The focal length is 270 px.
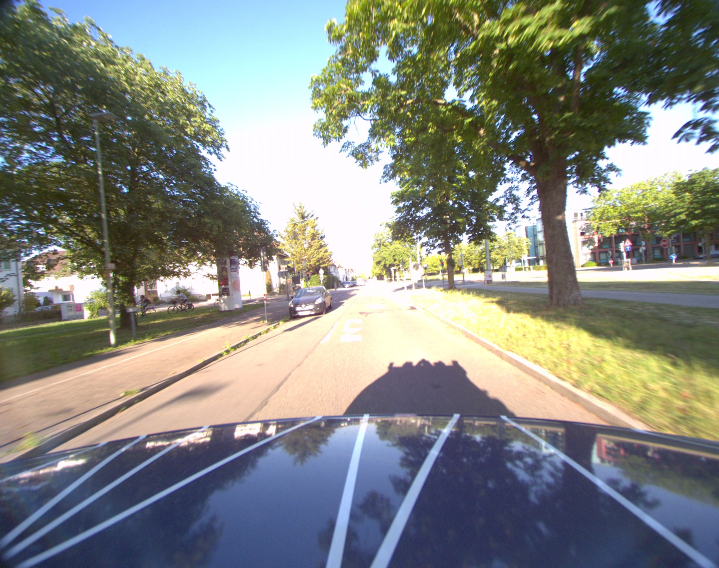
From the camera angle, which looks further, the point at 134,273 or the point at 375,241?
the point at 375,241

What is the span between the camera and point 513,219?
36.2 feet

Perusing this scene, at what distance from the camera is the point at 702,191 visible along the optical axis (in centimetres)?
2274

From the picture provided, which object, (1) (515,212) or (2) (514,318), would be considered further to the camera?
(1) (515,212)

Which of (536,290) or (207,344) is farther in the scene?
(536,290)

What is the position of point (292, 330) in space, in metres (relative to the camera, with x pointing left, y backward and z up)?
(2.56, -10.26, -1.77)

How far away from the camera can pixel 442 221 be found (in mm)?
19059

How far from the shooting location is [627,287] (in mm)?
12585

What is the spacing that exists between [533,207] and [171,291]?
57.3 meters

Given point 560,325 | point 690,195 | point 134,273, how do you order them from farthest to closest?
point 690,195 > point 134,273 > point 560,325

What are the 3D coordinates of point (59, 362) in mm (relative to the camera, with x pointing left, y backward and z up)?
(7951, -7346, -2075)

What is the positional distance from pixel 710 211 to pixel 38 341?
47.0m

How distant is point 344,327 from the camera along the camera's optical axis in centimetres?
975

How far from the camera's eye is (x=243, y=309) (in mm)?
19900

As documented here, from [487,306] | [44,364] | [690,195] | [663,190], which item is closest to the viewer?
[44,364]

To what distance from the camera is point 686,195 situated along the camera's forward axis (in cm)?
2307

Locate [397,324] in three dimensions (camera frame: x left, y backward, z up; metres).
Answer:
(-1.37, -9.64, -1.48)

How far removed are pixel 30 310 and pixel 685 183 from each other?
60518 millimetres

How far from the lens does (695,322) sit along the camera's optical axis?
5247mm

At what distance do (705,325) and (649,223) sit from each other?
230 ft

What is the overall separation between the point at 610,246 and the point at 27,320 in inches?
3610

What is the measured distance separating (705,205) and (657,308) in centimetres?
3081

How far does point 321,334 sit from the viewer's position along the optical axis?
8803 millimetres
